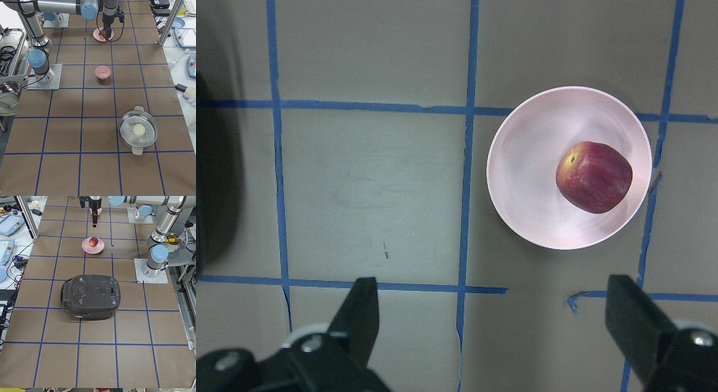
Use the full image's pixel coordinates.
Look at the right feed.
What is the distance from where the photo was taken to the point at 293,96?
46.6 centimetres

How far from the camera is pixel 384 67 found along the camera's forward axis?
460 millimetres

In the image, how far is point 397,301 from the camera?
0.521 metres

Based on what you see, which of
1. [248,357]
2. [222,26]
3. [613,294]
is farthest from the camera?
[222,26]

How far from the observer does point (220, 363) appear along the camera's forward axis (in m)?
0.090

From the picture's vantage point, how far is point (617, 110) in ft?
1.465

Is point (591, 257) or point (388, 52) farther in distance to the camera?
point (591, 257)

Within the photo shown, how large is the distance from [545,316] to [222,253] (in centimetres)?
44.5

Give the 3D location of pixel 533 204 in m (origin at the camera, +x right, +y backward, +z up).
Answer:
(0.089, -0.486, -0.013)

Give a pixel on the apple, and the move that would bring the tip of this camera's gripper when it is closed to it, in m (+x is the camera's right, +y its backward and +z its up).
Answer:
(594, 175), offset (0.127, -0.245, 0.058)

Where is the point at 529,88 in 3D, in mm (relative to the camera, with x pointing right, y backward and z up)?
(80, -464, 130)

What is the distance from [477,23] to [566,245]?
29.0 cm

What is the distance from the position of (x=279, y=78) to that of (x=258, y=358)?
0.388 m

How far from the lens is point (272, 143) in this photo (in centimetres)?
47.8

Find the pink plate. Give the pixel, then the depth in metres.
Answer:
(530, 164), 0.477 metres

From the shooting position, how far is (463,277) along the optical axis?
1.686 feet

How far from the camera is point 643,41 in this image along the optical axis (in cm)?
45.3

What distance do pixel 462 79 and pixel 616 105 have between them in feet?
0.601
